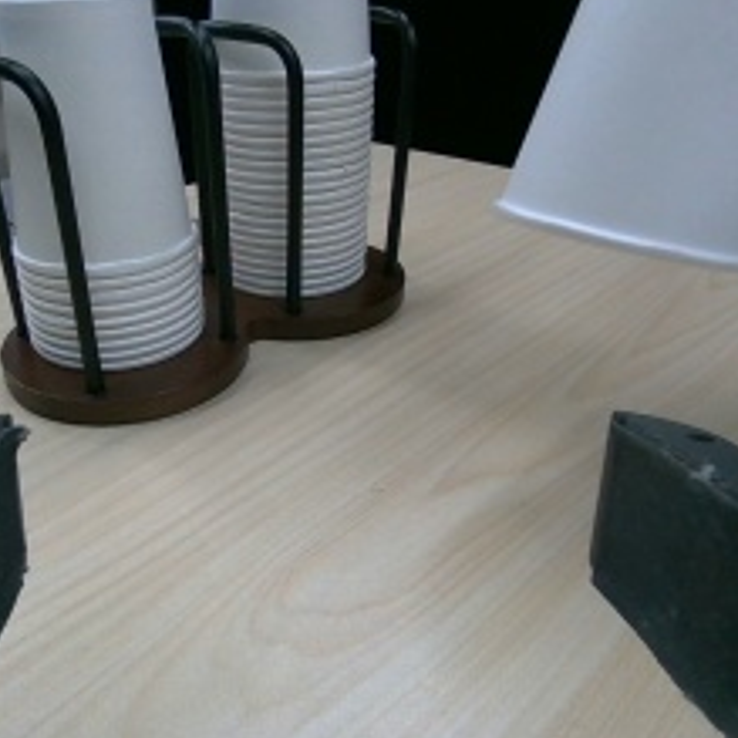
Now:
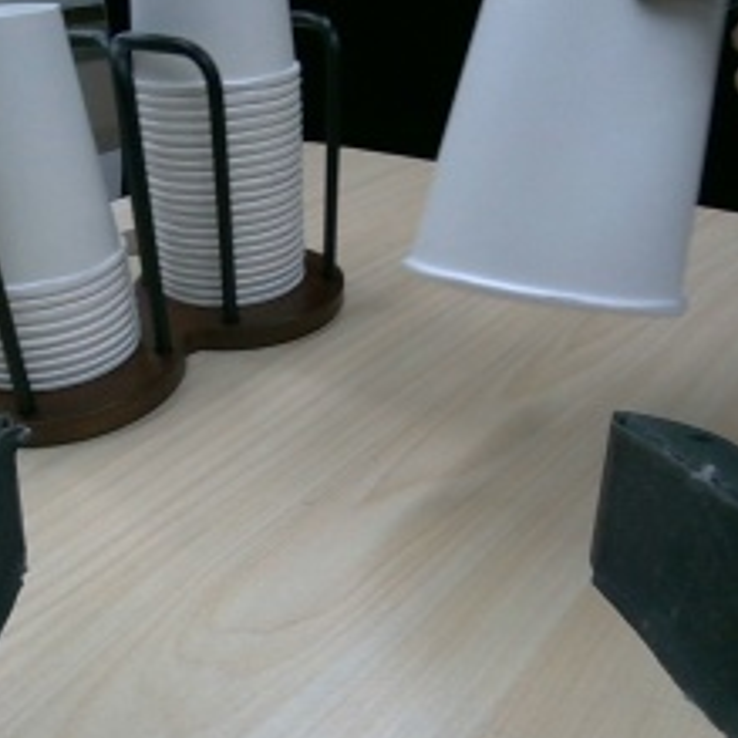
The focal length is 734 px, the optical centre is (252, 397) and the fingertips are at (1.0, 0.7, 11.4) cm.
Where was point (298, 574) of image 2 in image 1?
[368, 560]
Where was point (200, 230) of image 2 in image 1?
[269, 220]
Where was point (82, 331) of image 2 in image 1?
[152, 313]
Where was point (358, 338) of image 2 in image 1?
[420, 334]
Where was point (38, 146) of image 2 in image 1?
[123, 127]
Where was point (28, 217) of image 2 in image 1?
[109, 197]
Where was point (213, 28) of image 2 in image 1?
[293, 20]
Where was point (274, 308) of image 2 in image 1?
[335, 301]
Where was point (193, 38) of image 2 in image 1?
[277, 28]
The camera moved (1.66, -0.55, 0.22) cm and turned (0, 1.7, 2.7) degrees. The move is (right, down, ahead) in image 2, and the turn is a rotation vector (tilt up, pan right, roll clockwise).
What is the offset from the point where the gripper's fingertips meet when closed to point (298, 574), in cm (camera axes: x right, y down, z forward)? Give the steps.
Match in image 1: (368, 560)
Lens distortion: small
Without the rotation = (368, 560) rotated by (0, -1.7, -2.7) degrees = (353, 554)
Parallax in x = 353 - 298 = 55 px
Pixels from centre = 353 - 252 = 101 px
Depth = (focal length * move right - pixels from centre * move ahead) / parallax = (734 * 1.66 - 101 * 0.22) / 55 = (1218.44 - 22.22) / 55 = 1196.22 / 55 = 21.7 cm
Right of the camera = (x - centre x) * depth / focal length = (298 - 252) * 21.7 / 734 = 1.4 cm
Down from the camera = (y - centre y) * depth / focal length = (574 - 397) * 21.7 / 734 = 5.2 cm
Offset = (right, down, depth) - fingertips = (1.4, 5.2, 21.7) - (1.0, 0.7, 11.4) = (0.4, 4.5, 10.3) cm
Between the fingers? no
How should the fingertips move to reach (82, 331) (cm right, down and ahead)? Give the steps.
Match in image 1: (152, 313)
Lens distortion: small
Without the rotation = (152, 313) rotated by (0, -1.7, -2.7) degrees = (126, 318)
Parallax in x = 126 - 82 = 44 px
Pixels from centre = 126 - 252 = -126 px
Depth = (focal length * move right - pixels from centre * move ahead) / parallax = (734 * 1.66 - (-126) * 0.22) / 44 = (1218.44 - (-27.72)) / 44 = 1246.16 / 44 = 28.3 cm
Right of the camera = (x - centre x) * depth / focal length = (82 - 252) * 28.3 / 734 = -6.6 cm
Down from the camera = (y - centre y) * depth / focal length = (331 - 397) * 28.3 / 734 = -2.5 cm
Offset = (right, down, depth) - fingertips = (-6.6, -2.5, 28.3) - (1.0, 0.7, 11.4) = (-7.6, -3.2, 16.9) cm
Between the fingers? no
